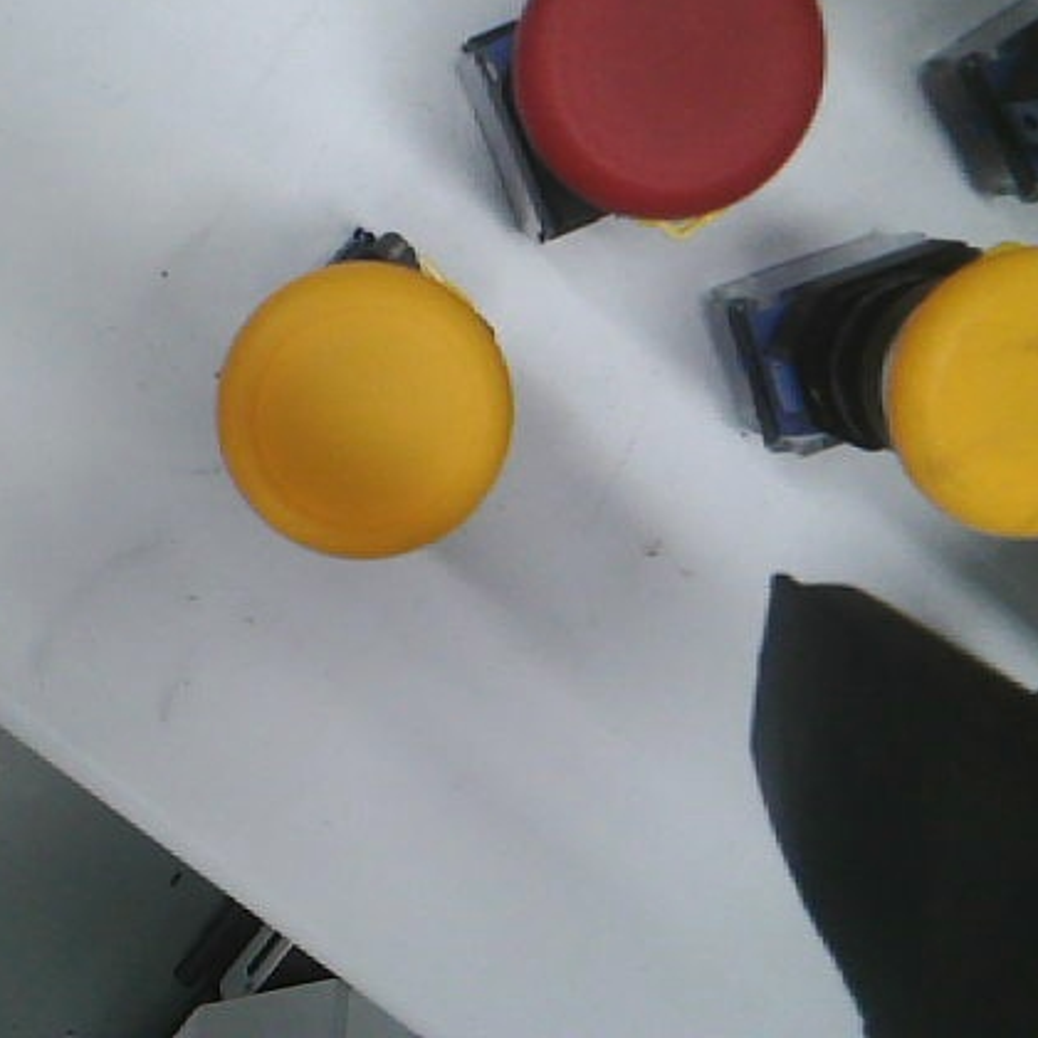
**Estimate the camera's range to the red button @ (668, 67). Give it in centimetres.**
14.8 centimetres

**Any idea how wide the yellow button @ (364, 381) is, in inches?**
1.5 inches

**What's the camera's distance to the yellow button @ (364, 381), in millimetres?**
152 millimetres

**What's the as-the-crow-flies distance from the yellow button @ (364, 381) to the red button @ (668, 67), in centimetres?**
5.3 centimetres

